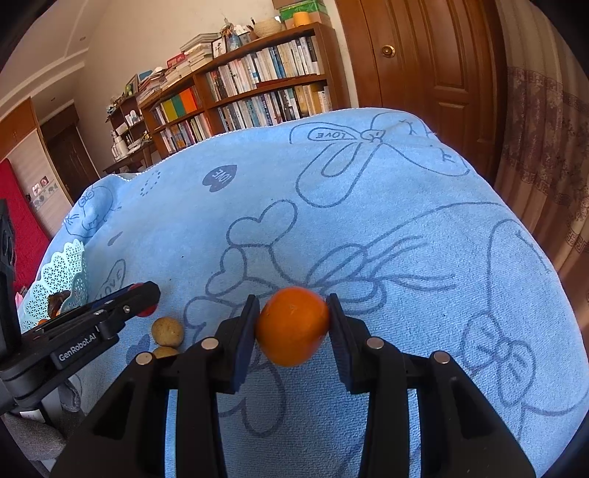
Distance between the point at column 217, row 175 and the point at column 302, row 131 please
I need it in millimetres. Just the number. 172
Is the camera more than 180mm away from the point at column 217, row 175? Yes.
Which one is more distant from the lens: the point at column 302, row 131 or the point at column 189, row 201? point at column 302, row 131
